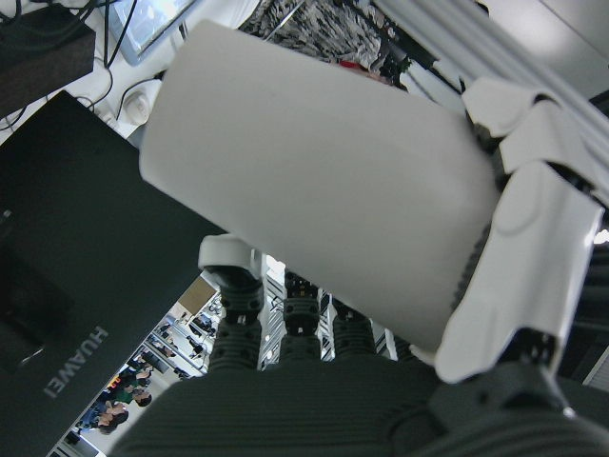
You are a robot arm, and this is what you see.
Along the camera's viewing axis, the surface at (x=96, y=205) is 59.1 cm out.
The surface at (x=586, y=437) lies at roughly 6.1 cm from the camera.
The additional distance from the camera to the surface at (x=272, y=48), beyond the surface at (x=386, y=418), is 4.0 cm.
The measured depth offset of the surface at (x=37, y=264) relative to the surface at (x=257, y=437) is 49.8 cm.
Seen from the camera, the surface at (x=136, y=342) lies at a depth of 58.0 cm.
